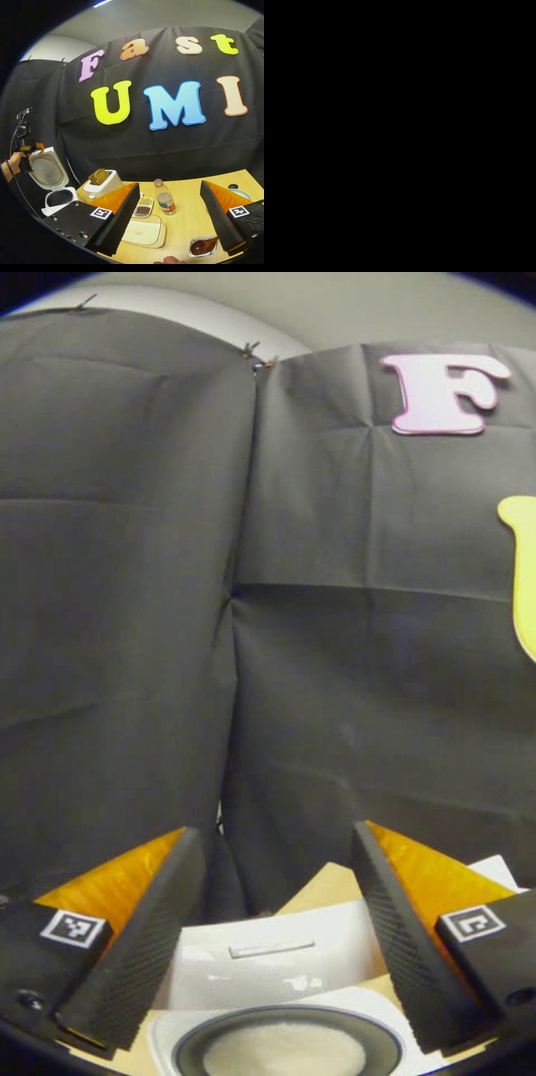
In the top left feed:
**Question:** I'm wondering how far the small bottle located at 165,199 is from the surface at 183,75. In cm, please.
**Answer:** 77.3 cm

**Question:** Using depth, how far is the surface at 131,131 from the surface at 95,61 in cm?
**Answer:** 76.3 cm

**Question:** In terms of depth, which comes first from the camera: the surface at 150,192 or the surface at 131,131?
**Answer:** The surface at 150,192

